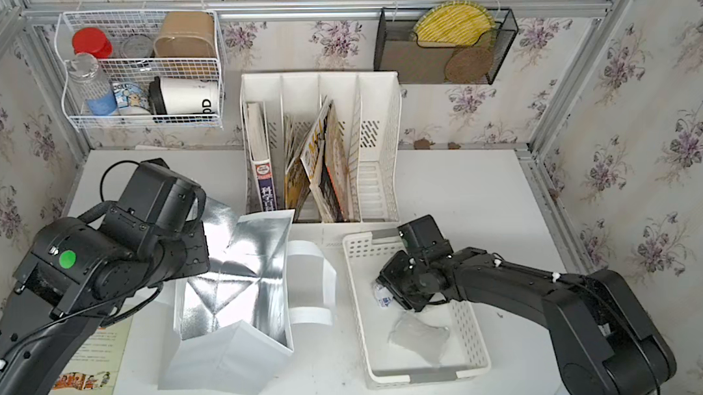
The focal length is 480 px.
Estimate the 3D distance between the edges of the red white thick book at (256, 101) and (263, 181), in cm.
19.1
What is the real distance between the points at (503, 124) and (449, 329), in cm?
60.2
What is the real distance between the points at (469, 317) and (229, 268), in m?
0.46
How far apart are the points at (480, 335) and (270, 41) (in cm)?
73.3
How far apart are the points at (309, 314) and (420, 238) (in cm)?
22.3
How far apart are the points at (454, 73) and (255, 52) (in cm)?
43.7
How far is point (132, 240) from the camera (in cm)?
44.3
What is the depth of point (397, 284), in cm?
85.9
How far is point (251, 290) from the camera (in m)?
0.93
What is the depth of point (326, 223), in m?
0.98
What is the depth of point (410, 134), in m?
1.25
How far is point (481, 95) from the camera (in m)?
1.17
